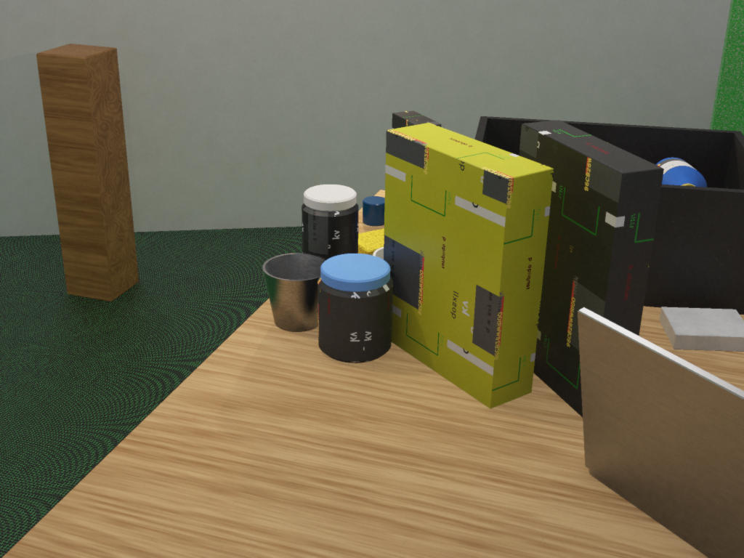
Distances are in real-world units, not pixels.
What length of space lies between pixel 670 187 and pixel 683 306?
170mm

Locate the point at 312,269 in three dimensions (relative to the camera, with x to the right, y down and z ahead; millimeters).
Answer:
(-77, -13, 1236)

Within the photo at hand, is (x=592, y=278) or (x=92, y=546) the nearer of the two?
(x=92, y=546)

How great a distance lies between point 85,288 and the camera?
3.322 metres

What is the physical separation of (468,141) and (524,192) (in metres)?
0.125

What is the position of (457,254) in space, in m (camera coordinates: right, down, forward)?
(0.093, -0.026, 1.030)

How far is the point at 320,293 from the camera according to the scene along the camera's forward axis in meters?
1.116

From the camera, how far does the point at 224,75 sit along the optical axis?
369.1cm

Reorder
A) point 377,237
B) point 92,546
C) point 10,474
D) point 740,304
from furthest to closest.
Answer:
point 10,474 > point 377,237 > point 740,304 > point 92,546

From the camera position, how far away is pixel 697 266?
125.1 cm

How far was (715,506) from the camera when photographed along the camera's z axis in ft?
2.601

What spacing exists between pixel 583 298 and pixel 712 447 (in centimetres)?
26.3

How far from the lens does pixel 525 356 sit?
104.8 cm

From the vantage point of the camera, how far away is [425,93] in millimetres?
3826

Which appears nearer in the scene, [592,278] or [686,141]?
[592,278]

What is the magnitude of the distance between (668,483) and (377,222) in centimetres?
79.4

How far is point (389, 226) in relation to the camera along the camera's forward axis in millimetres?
1127

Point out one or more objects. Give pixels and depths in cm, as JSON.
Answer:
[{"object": "box", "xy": [703, 328], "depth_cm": 118.3}]
